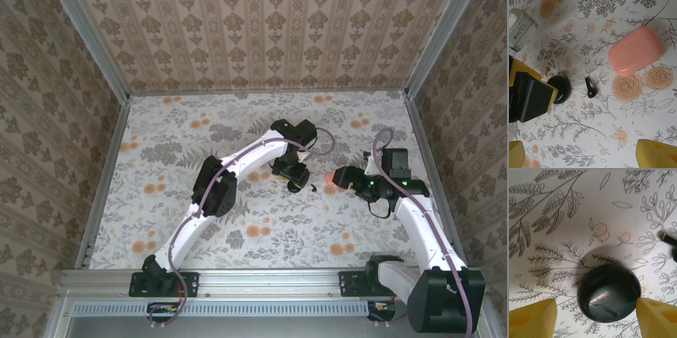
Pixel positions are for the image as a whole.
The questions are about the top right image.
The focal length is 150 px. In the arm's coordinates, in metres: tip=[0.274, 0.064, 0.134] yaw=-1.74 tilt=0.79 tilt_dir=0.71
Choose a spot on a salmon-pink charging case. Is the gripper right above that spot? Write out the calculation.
Salmon-pink charging case: pixel (635, 50)
Where the gripper would land: (639, 118)
Offset right in the image ≈ 0.005 m, ignoring height (the point only appears left of the landing spot because of the viewpoint)
Offset up in the image ≈ 0.081 m
Image right, in the arm's axes = (cos(yaw), sin(yaw)) = (cos(-1.74), sin(-1.74)) = (-0.168, -0.986)
Image up, in the arm's axes = (-sin(yaw), cos(yaw)) = (0.986, -0.168)
Move = offset right × image right + offset up × image up = 0.005 × (-0.168, -0.986) + 0.081 × (0.986, -0.168) = (0.079, -0.019) m
New position = tip + move = (0.274, 0.064) + (0.079, -0.019) = (0.353, 0.045) m
Distance to move = √(0.079² + (-0.019)²) = 0.081 m
Lined up (within 0.02 m)? 0.081 ≥ 0.02, so no
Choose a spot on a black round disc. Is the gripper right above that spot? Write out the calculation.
Black round disc: pixel (560, 89)
Where the gripper would land: (639, 118)
Offset right in the image ≈ -0.117 m
Offset up in the image ≈ 0.040 m
Image right, in the arm's axes = (cos(yaw), sin(yaw)) = (cos(-1.74), sin(-1.74)) = (-0.168, -0.986)
Image up, in the arm's axes = (-sin(yaw), cos(yaw)) = (0.986, -0.168)
Move = offset right × image right + offset up × image up = -0.117 × (-0.168, -0.986) + 0.040 × (0.986, -0.168) = (0.059, 0.109) m
New position = tip + move = (0.274, 0.064) + (0.059, 0.109) = (0.333, 0.173) m
Distance to move = √(0.059² + 0.109²) = 0.124 m
Lined up (within 0.02 m)? 0.124 ≥ 0.02, so no
